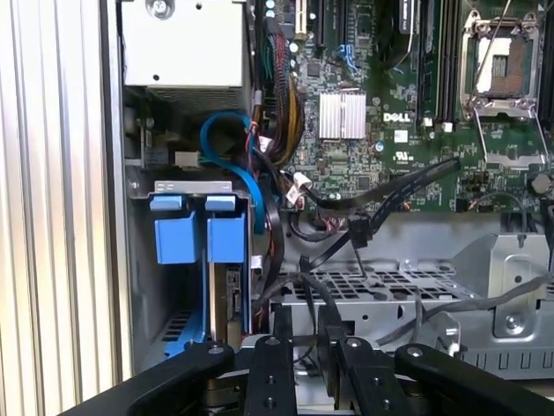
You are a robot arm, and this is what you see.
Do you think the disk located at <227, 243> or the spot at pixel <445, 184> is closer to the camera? disk located at <227, 243>
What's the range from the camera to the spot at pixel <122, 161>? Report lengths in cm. 18.8
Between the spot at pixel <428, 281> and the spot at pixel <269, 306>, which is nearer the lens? spot at pixel <269, 306>
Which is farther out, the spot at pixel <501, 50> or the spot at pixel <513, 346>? spot at pixel <501, 50>
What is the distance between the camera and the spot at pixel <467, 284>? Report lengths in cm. 30.0
